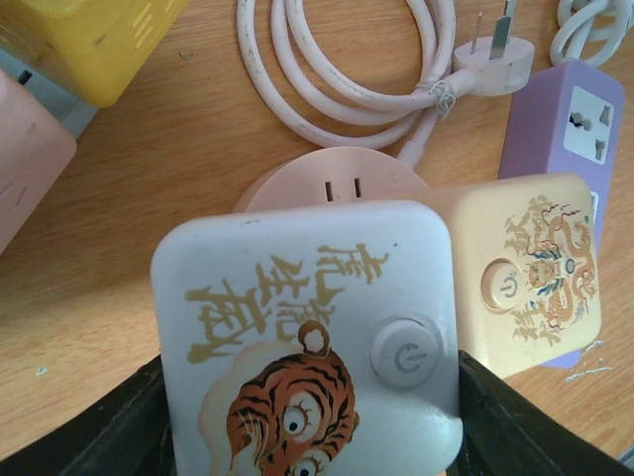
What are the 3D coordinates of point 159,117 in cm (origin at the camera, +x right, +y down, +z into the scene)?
(-6.1, -4.7, 15.4)

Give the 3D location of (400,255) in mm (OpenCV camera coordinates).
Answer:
(16, 4, 71)

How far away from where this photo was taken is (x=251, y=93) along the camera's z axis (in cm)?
16.7

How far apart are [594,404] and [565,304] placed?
0.202 metres

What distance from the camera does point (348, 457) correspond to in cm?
7.1

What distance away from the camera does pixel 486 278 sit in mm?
103

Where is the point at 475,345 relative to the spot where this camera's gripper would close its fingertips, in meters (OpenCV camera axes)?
(0.043, -0.004, 0.008)

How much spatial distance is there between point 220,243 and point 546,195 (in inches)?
3.80

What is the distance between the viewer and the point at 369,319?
70 mm

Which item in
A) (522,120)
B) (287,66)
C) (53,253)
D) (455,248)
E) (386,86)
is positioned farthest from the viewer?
(522,120)

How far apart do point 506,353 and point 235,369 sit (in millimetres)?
78

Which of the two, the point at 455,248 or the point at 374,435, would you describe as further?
the point at 455,248

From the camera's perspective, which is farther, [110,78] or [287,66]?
[287,66]

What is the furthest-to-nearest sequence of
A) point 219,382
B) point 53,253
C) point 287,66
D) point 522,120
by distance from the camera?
point 522,120 > point 287,66 > point 53,253 > point 219,382

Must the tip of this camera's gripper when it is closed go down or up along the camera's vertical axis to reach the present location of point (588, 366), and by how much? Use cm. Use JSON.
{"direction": "down", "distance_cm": 5.3}

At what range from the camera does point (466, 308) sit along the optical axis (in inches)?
4.04

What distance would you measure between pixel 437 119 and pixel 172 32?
12.3 centimetres

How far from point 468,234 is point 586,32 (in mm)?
205

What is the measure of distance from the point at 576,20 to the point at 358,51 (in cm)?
13.7

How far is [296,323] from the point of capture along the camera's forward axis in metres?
0.068

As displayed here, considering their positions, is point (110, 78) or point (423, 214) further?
point (110, 78)

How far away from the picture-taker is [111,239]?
148 mm

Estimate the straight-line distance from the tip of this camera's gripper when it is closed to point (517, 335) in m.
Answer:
0.058

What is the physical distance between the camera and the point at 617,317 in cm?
26.3

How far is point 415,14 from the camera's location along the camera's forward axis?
193 mm

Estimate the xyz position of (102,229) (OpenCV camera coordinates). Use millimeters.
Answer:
(-81, -2, 147)

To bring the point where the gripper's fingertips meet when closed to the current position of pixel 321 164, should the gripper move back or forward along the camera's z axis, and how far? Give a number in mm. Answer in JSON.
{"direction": "forward", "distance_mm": 54}
